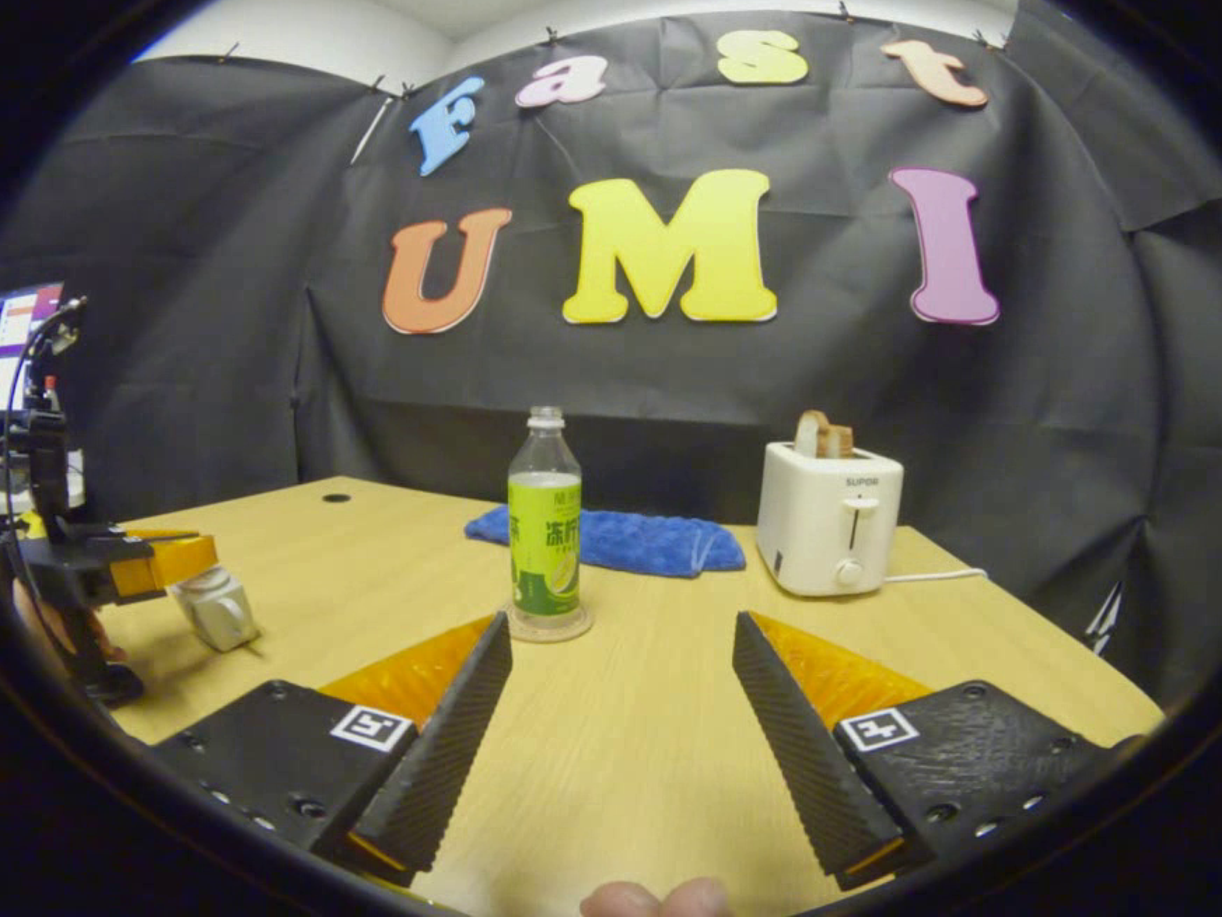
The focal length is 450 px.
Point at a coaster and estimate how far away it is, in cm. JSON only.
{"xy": [548, 632], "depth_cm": 35.8}
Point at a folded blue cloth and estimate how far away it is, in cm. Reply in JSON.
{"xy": [638, 542], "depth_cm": 56.4}
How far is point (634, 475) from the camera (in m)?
0.722
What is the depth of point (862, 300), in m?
0.573
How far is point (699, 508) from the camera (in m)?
0.703
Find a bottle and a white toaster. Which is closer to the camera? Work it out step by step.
Bottle: at (545, 524), depth: about 35.2 cm
White toaster: at (830, 520), depth: about 40.0 cm
Depths: 35.2 < 40.0
Answer: bottle
